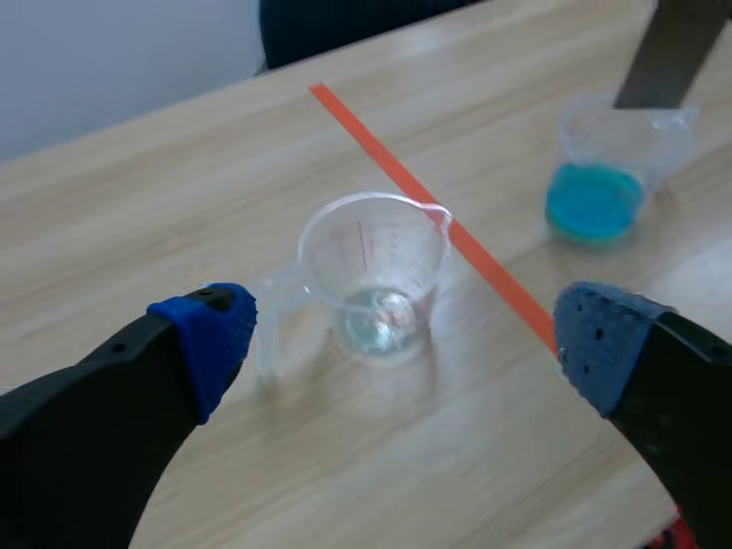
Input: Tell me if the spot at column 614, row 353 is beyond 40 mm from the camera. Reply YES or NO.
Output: YES
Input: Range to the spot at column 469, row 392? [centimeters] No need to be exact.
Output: Looks like 31 cm.
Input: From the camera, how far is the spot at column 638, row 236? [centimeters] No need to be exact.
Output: Roughly 38 cm from the viewpoint.
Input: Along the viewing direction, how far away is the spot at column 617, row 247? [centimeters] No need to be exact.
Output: Maybe 38 cm.
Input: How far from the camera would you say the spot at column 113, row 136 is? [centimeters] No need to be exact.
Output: About 50 cm from the camera.
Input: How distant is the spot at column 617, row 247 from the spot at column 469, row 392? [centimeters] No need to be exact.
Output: The distance is about 19 cm.
